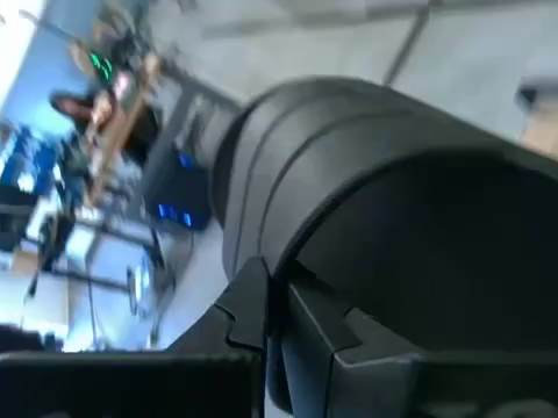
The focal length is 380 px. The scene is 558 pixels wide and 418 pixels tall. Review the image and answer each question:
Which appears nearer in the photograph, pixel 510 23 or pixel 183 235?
pixel 510 23

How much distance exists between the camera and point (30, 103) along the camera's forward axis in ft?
10.63

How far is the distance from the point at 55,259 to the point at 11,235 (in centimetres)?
34.1

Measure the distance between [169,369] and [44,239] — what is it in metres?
3.01

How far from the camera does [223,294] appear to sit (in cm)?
8.0

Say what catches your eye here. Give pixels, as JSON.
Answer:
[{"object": "arched strap", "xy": [370, 151]}]

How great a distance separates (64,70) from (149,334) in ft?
8.02

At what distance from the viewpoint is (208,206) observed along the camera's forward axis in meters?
2.84

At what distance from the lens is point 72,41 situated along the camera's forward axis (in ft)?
10.31

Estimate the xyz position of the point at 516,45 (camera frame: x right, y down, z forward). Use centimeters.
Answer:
(88.0, -60.8, 148.1)

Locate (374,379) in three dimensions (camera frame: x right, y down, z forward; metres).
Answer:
(0.012, 0.021, 0.047)

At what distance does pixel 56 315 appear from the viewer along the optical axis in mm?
4051

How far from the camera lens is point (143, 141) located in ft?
8.98

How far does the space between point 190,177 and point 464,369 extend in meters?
2.75

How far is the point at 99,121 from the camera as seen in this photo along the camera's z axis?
2.67 meters

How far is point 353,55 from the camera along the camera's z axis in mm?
2185

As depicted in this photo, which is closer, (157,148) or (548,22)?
(548,22)
